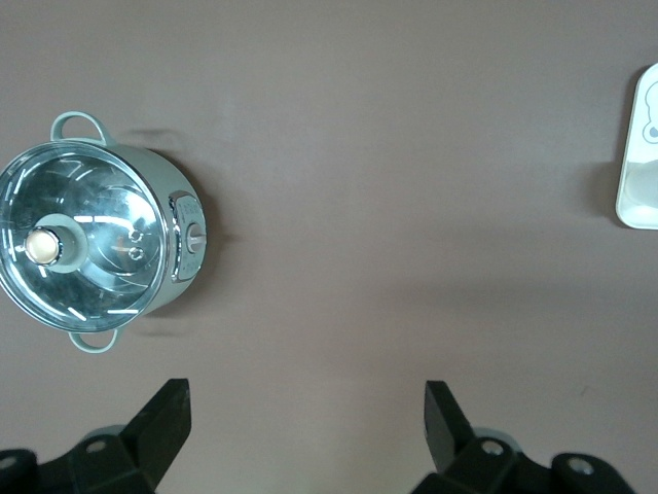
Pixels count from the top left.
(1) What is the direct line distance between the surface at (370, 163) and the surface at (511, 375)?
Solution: 388 millimetres
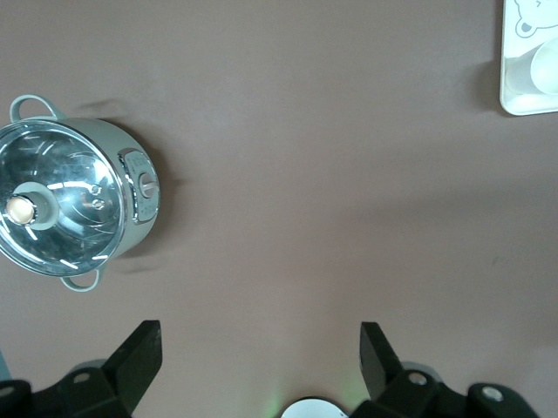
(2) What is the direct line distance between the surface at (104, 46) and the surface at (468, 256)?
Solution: 739 millimetres
